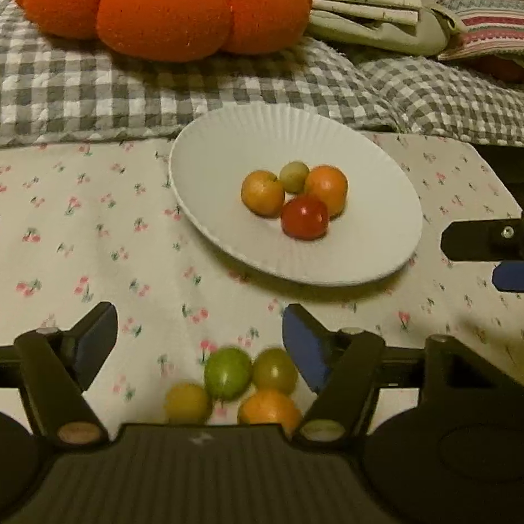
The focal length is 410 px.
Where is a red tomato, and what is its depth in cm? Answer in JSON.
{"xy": [305, 215], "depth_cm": 30.1}
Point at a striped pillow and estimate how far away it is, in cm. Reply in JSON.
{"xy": [503, 15], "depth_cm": 50.3}
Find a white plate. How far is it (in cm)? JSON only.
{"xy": [376, 233], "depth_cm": 31.1}
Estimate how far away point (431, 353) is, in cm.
7.9
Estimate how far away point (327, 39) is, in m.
0.580
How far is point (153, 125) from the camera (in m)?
0.381
